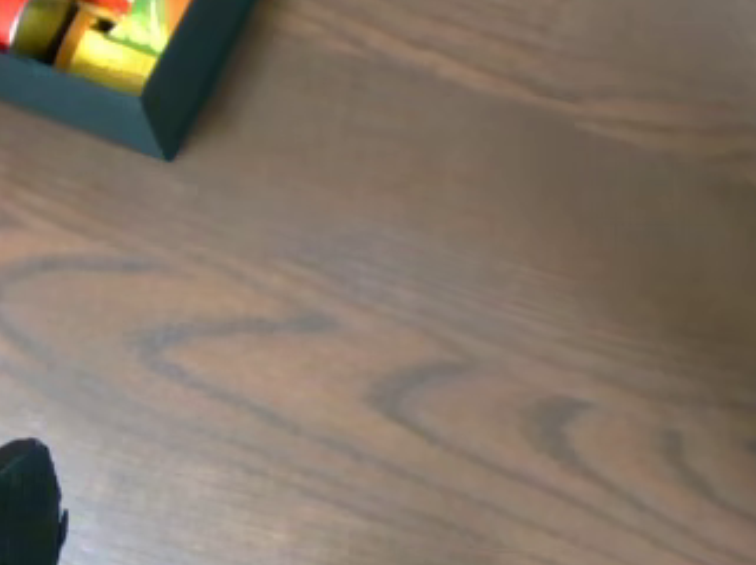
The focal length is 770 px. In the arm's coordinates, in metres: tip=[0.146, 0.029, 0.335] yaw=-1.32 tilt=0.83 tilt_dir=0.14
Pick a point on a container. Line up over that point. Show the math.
Container: at (180, 64)
Going straight down, the gripper lands at: (340, 524)
Error right in the picture ≈ -0.105 m
Error up in the picture ≈ 0.240 m
Picture right, in the arm's axes = (cos(yaw), sin(yaw)) = (cos(-1.32), sin(-1.32)) = (0.248, -0.969)
Picture up, in the arm's axes = (-sin(yaw), cos(yaw)) = (0.969, 0.248)
Move = error right · picture right + error up · picture up = -0.105 · (0.248, -0.969) + 0.240 · (0.969, 0.248) = (0.207, 0.161) m
Target = tip + move = (0.146, 0.029) + (0.207, 0.161) = (0.353, 0.190) m
Distance to move = √(0.207² + 0.161²) = 0.262 m
Already lined up (within 0.02 m)? 0.262 ≥ 0.02, so no
